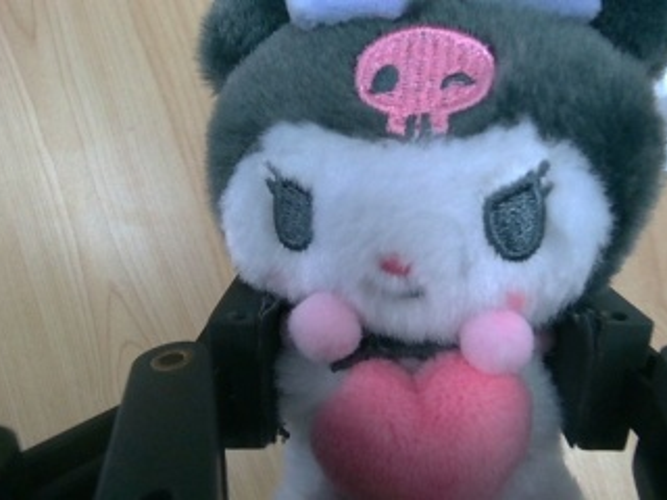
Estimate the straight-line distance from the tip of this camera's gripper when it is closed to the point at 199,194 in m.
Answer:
0.160

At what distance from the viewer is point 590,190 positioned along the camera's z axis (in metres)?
0.064

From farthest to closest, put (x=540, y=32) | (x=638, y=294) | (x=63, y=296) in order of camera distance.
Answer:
1. (x=63, y=296)
2. (x=638, y=294)
3. (x=540, y=32)

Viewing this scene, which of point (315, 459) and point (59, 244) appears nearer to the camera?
point (315, 459)

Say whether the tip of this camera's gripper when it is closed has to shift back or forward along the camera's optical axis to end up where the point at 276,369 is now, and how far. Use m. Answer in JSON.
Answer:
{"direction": "back", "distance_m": 0.030}

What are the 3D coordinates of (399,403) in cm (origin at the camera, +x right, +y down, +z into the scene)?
(1.0, 2.3, 6.7)

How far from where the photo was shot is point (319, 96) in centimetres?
6.8

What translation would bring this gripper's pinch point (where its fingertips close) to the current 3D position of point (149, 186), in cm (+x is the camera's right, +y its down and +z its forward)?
(-11.3, -4.2, 13.1)

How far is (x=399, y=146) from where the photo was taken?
6.6 cm

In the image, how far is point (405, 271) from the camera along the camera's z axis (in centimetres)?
6.8

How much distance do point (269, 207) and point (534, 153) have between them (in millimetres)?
41

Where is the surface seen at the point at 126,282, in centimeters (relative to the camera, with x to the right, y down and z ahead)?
(-10.7, 1.7, 24.2)

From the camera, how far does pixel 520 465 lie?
0.069 meters

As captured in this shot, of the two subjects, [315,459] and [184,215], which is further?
[184,215]

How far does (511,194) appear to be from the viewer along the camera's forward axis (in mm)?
64

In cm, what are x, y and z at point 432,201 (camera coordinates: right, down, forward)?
(1.5, -0.7, 6.5)

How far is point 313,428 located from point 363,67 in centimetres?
5.6

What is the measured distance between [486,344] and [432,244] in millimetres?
17

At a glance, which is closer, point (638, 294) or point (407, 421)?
point (407, 421)

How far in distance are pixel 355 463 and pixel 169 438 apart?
0.027 metres

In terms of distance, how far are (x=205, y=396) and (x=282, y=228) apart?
2.8cm

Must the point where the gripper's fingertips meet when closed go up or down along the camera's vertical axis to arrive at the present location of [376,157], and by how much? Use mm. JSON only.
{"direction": "up", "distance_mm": 22}

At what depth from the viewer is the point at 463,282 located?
0.067 meters

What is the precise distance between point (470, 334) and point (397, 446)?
20 mm

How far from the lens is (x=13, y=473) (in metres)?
0.057

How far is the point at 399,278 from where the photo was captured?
2.70 inches

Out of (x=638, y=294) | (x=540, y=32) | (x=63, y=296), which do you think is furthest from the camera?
(x=63, y=296)
